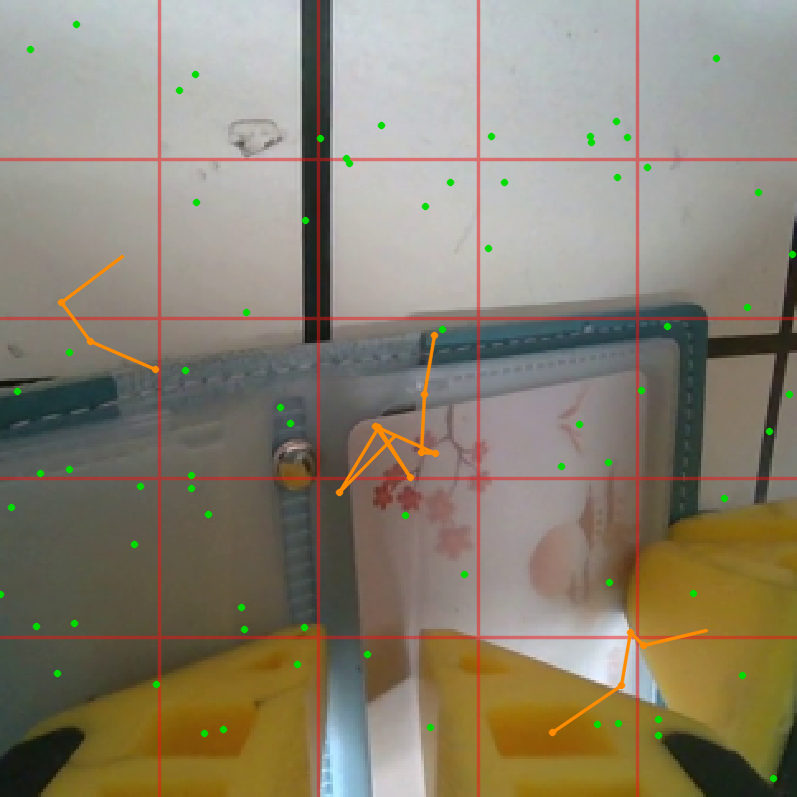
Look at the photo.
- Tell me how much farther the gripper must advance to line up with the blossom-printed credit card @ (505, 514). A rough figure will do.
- 1 inch forward.
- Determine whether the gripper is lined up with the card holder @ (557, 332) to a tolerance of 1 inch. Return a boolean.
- False
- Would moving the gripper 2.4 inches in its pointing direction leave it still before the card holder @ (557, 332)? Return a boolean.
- False
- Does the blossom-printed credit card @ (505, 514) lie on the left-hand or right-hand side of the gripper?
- Pretty sure it's right.
